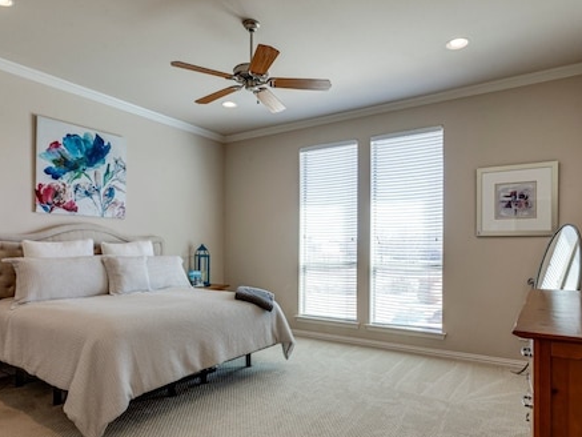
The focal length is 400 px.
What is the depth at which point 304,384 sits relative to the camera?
3.29 metres

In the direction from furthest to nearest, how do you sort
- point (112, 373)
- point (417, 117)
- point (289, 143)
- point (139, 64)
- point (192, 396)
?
point (289, 143) > point (417, 117) > point (139, 64) > point (192, 396) > point (112, 373)

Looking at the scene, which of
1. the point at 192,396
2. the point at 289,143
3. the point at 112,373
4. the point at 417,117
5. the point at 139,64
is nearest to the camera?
the point at 112,373

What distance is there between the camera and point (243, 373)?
3.54m

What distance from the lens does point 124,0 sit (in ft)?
8.83

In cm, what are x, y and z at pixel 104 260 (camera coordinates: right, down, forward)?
(-179, 41, 387)

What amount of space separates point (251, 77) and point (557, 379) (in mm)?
2579

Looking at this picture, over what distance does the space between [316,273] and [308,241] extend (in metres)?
0.42

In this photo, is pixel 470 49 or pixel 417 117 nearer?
pixel 470 49

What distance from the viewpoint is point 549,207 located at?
3.63 m

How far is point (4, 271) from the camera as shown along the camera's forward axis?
351 cm

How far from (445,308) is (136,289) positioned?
312 centimetres

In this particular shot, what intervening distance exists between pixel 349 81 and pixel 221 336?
265 cm

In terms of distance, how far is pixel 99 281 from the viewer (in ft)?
12.2

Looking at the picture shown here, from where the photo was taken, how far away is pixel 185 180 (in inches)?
212

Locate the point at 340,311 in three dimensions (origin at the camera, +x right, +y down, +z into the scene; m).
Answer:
(0.60, 1.14, 4.84)

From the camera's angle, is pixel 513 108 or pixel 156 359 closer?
pixel 156 359

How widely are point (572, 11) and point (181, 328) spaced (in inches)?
135

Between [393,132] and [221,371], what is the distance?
122 inches

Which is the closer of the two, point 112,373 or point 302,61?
point 112,373

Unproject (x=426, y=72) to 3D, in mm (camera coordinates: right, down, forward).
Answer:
(1245, -1325, 3734)

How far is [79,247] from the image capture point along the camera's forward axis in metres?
3.88

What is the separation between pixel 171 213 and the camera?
5.14 m
